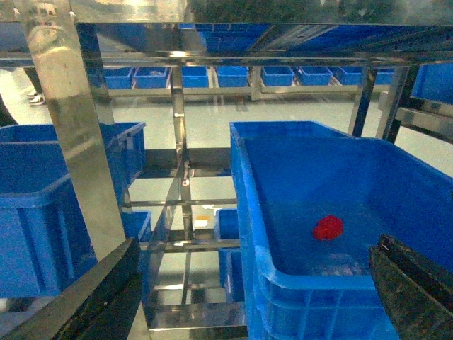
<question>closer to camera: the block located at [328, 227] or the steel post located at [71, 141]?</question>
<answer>steel post</answer>
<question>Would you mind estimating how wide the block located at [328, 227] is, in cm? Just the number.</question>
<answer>5.6</answer>
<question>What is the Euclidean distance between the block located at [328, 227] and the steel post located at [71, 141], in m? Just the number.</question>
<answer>0.471</answer>
